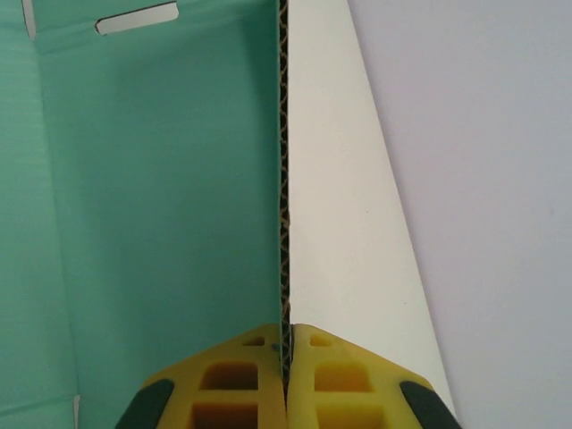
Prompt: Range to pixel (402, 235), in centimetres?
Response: 49.1 cm.

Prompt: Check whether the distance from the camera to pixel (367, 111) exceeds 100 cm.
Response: No.

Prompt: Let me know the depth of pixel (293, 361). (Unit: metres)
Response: 0.071 m.

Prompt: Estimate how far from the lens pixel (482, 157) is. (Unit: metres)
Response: 0.430 m.

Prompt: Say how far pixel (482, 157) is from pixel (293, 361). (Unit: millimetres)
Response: 443 mm.

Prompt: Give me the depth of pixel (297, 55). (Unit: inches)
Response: 14.6 in.

